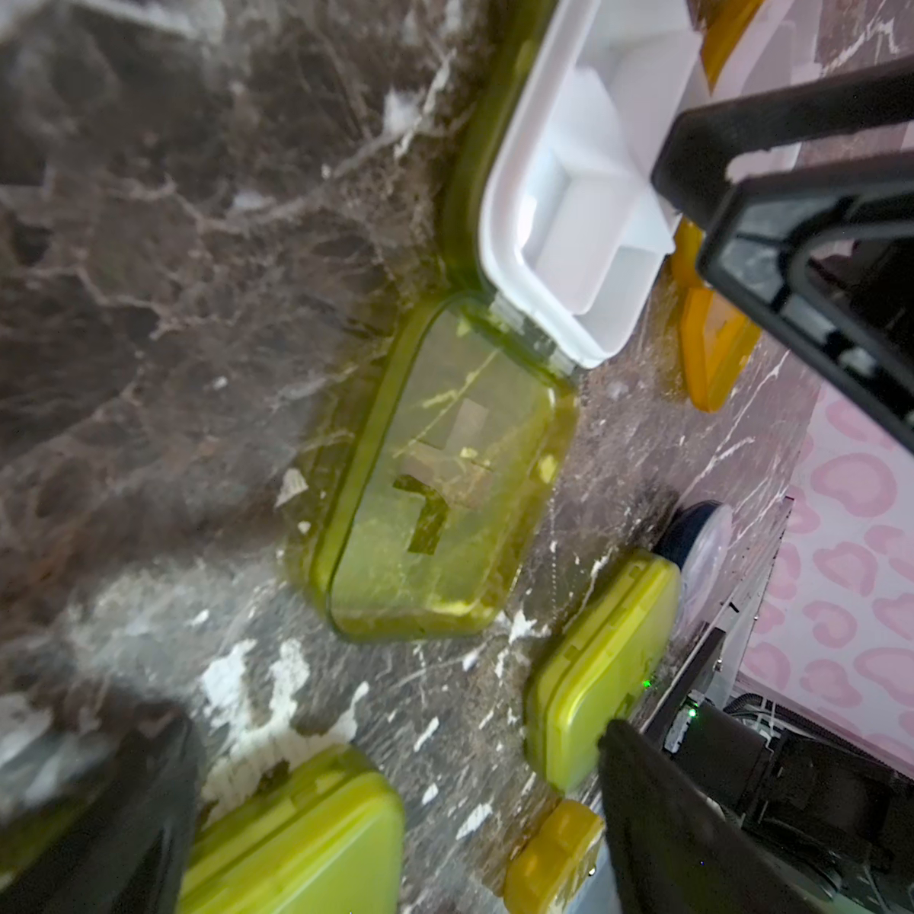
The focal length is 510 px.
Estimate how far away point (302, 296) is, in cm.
8.5
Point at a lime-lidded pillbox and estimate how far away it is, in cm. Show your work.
Location: (584, 690)
Edges: (534, 768), (667, 559)
Size in pixels = √((667 - 534)² + (768 - 559)²) = 248 px
Actual size ≈ 10.3 cm
Depth = focal length · actual size / size in pixels = 510 · 10.3 / 248 = 21.2 cm
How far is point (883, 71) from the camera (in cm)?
9.9
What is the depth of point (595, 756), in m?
0.229
